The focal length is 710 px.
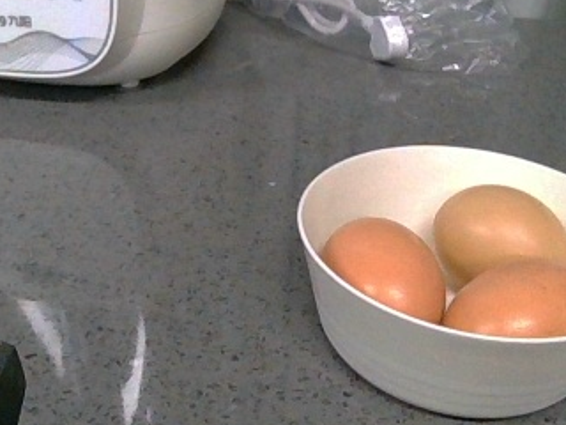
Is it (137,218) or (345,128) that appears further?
(345,128)

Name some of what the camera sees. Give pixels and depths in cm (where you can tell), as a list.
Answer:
- white bowl (450, 378): 21.3 cm
- white cable (388, 41)

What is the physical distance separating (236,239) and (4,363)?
223 millimetres

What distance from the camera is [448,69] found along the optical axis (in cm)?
50.8

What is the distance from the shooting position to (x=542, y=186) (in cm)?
27.7

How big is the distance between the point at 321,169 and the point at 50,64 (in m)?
0.174

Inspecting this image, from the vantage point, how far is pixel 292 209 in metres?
0.338

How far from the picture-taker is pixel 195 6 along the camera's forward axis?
17.83 inches

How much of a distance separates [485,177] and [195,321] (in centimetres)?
12.8

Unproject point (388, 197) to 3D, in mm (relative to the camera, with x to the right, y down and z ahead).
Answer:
(42, -6, 290)

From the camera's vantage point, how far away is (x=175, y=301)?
0.903ft

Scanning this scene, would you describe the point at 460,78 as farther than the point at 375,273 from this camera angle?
Yes

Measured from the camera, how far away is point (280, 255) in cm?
30.6

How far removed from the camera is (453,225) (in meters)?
0.271

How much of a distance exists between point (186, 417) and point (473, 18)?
1.256 ft

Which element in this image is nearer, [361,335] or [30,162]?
[361,335]

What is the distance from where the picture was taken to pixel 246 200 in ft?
1.130

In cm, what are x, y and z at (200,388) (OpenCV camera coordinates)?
(-2.8, 6.0, 23.8)
